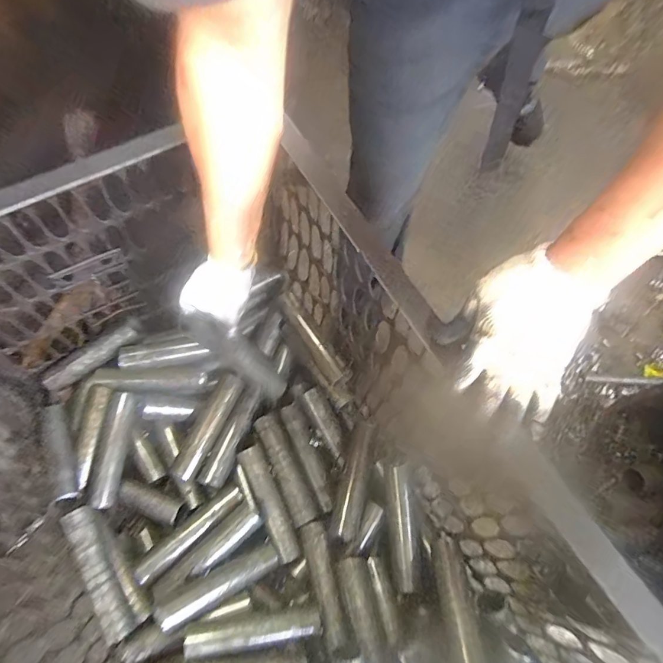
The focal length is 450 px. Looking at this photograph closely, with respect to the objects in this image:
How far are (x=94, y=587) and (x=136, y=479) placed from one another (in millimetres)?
165

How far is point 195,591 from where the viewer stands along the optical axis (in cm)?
60.9

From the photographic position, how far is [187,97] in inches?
15.71

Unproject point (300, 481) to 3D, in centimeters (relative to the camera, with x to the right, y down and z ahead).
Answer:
(-5.1, 24.3, 71.4)

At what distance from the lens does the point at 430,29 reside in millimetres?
504

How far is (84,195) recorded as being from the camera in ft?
1.75

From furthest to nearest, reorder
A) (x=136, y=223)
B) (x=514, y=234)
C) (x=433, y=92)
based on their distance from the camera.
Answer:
(x=514, y=234) > (x=136, y=223) > (x=433, y=92)

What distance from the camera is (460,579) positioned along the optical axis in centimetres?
61.4

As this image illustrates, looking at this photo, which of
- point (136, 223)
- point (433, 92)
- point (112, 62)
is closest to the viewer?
point (433, 92)

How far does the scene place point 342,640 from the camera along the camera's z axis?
1.942 ft

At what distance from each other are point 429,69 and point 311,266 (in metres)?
0.31

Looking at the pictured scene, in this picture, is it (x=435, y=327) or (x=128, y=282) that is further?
(x=128, y=282)

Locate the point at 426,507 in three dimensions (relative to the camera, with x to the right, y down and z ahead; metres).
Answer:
(0.145, 0.276, 0.703)

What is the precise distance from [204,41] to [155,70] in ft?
1.46

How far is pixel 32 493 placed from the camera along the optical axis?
1.860 feet

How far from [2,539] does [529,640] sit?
66.2 cm

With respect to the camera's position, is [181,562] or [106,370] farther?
[106,370]

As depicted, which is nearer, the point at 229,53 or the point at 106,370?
the point at 229,53

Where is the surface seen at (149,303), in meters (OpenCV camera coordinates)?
(-0.311, -0.046, 0.756)

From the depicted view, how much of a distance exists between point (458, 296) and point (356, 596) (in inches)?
33.99

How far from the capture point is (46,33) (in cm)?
60.7

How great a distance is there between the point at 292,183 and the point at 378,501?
0.49 meters

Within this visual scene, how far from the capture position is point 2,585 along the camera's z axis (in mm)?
422
